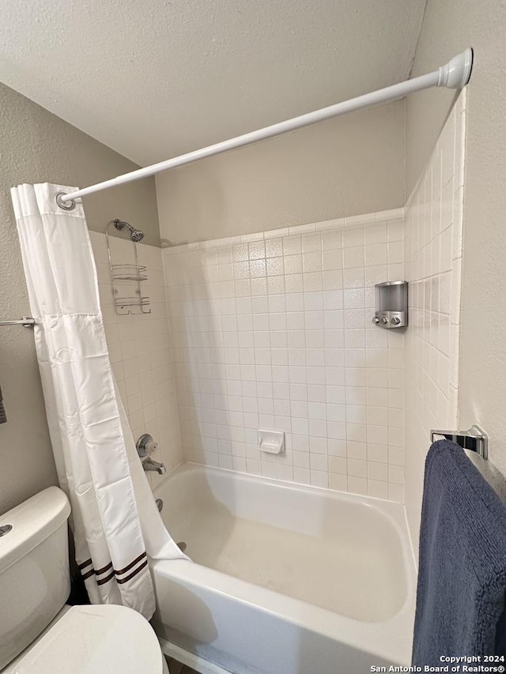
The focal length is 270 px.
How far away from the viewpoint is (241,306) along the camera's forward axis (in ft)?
5.39

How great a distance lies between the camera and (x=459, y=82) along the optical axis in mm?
535

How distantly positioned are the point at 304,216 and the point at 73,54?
3.55 feet

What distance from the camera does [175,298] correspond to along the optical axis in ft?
5.94

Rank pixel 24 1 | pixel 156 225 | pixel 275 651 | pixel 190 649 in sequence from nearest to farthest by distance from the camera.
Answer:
pixel 24 1, pixel 275 651, pixel 190 649, pixel 156 225

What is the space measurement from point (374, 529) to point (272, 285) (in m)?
1.41

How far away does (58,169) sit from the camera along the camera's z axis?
3.91 feet

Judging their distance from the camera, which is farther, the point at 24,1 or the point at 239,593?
the point at 239,593

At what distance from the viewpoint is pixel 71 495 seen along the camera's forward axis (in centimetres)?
109

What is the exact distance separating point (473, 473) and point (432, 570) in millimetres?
197

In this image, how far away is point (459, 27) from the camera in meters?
0.58

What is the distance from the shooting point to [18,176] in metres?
1.05

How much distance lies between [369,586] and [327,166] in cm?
205

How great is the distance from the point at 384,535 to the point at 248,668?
80cm

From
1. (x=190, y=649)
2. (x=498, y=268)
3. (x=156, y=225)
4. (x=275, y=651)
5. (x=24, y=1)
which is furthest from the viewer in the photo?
(x=156, y=225)

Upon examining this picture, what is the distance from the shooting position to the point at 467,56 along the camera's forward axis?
1.69ft

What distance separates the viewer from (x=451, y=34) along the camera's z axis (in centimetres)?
64

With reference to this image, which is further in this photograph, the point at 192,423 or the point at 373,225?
the point at 192,423

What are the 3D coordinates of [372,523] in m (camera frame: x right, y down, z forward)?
(0.63, 0.98, 1.44)

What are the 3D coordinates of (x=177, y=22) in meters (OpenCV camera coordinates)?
(-0.23, -0.97, 0.85)

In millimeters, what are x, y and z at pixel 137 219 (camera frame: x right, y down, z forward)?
(-686, -698, 1618)

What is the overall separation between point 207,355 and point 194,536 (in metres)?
1.11

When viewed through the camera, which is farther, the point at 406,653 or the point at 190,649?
the point at 190,649
